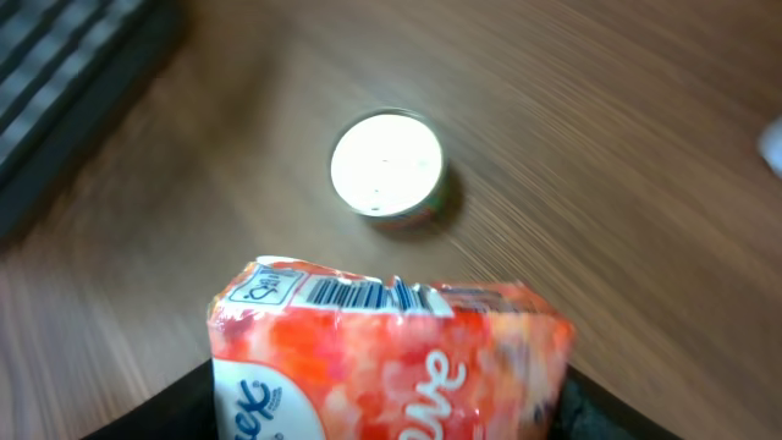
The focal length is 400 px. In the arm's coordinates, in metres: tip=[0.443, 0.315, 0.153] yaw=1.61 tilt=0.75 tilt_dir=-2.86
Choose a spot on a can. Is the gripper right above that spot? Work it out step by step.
Can: at (389, 164)
Going straight down, the gripper lands at: (386, 364)
Offset right in the image ≈ -0.029 m
Offset up in the image ≈ 0.112 m
Image right, in the arm's axes = (cos(yaw), sin(yaw)) = (cos(1.61), sin(1.61)) = (-0.039, 0.999)
Image up, in the arm's axes = (-sin(yaw), cos(yaw)) = (-0.999, -0.039)
Move = offset right · image right + offset up · image up = -0.029 · (-0.039, 0.999) + 0.112 · (-0.999, -0.039) = (-0.111, -0.033) m
Target = tip + move = (0.443, 0.315) + (-0.111, -0.033) = (0.332, 0.282) m
Distance to move = √((-0.111)² + (-0.033)²) = 0.116 m
Lined up (within 0.02 m)? 0.116 ≥ 0.02, so no
